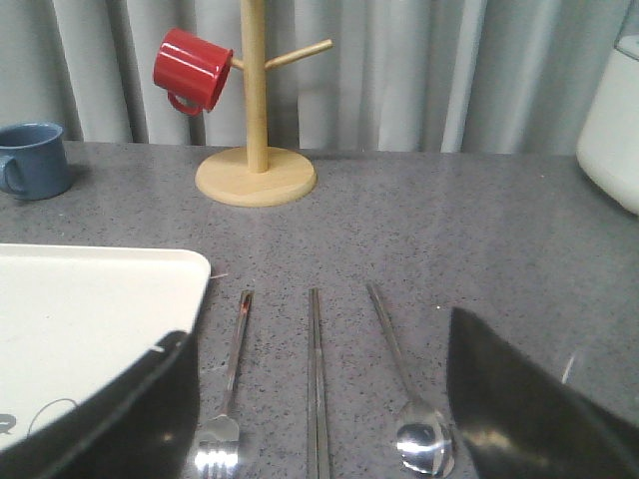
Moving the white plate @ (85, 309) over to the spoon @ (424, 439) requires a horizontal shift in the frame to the right.
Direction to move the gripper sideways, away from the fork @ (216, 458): right.
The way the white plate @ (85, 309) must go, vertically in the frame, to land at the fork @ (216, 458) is down.
